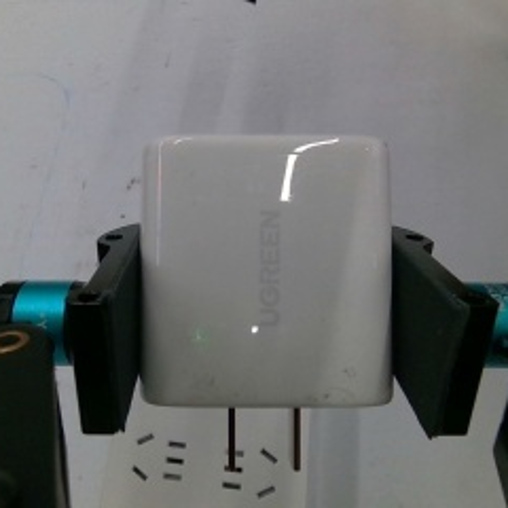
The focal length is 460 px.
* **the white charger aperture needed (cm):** 4
